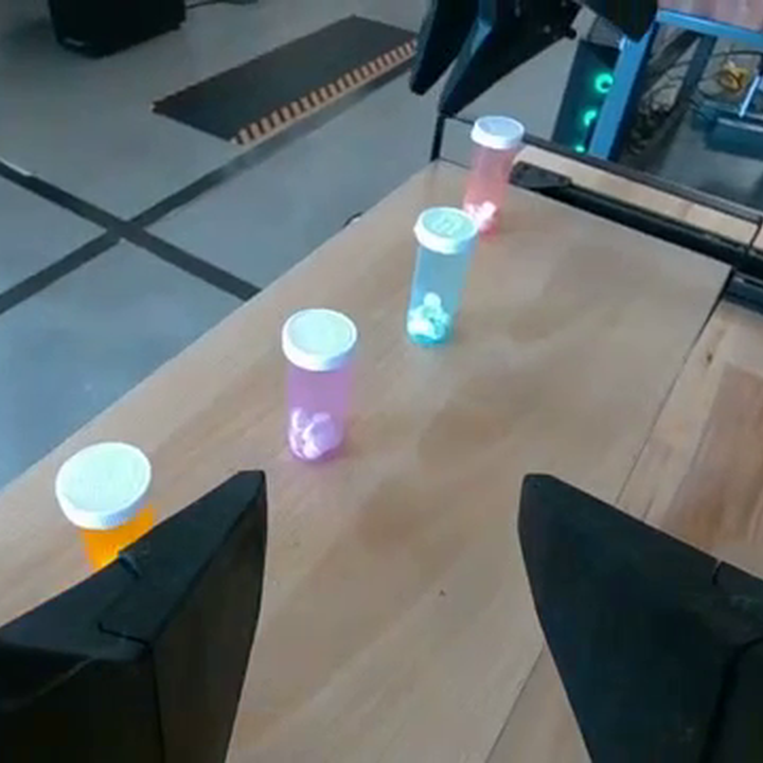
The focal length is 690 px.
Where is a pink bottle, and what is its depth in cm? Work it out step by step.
Position in the image: (318, 329)
Edge pixels: (287, 385), (350, 385)
Span in the image = 350 - 287 = 63 px
Physical span ≈ 2.3 cm
Depth = focal length · physical span / span in the image = 690 · 2.3 / 63 = 25.2 cm
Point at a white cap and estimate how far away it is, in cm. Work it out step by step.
Position in the image: (107, 473)
Edge pixels: (56, 486), (149, 486)
Span in the image = 149 - 56 = 93 px
Physical span ≈ 2.6 cm
Depth = focal length · physical span / span in the image = 690 · 2.6 / 93 = 19.3 cm
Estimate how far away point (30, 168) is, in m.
2.34
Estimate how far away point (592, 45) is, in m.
2.06
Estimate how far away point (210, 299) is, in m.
1.89
